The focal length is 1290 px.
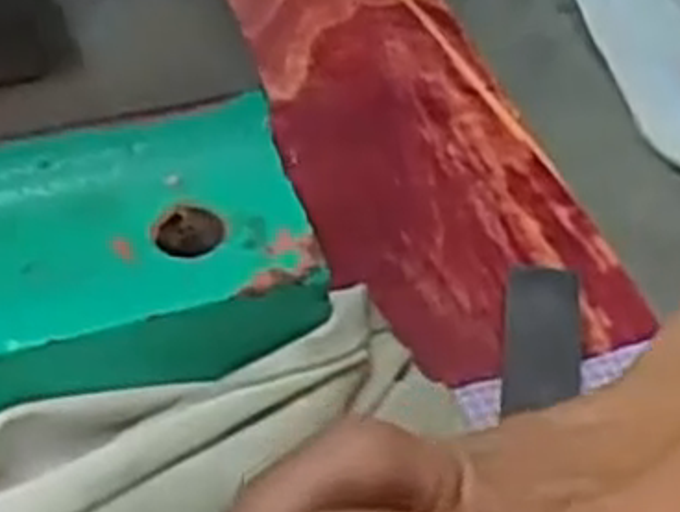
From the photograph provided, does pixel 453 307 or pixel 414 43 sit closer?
pixel 453 307

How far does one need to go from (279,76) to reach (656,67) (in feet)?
4.153

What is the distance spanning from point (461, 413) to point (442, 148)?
0.098 m

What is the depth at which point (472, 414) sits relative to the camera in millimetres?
298

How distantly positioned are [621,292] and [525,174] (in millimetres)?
48

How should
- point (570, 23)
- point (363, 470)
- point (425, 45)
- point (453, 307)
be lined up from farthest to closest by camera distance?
point (570, 23) → point (425, 45) → point (453, 307) → point (363, 470)

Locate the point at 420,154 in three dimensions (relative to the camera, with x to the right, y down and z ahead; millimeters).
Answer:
(23, -29, 368)

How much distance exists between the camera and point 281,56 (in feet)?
1.304

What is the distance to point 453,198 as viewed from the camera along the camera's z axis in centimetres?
35.8

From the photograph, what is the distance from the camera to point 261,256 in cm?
26.3

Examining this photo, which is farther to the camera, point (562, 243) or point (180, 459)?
point (562, 243)

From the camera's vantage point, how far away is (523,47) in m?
1.630

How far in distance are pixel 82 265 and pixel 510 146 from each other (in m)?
0.157

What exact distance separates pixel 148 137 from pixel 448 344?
0.315 feet

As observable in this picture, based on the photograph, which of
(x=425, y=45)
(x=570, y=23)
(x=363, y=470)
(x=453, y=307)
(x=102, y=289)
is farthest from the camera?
(x=570, y=23)

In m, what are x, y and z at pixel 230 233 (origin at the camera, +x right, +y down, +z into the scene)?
(-0.023, -0.005, 0.268)

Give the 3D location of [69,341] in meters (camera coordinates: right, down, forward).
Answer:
(-0.052, 0.016, 0.251)

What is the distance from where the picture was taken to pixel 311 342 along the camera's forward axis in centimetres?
26.9

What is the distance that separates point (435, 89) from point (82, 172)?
0.146m

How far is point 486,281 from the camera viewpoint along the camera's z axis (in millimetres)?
337

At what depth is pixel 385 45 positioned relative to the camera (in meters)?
0.400

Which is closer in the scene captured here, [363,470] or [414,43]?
[363,470]

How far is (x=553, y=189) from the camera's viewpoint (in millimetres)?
360
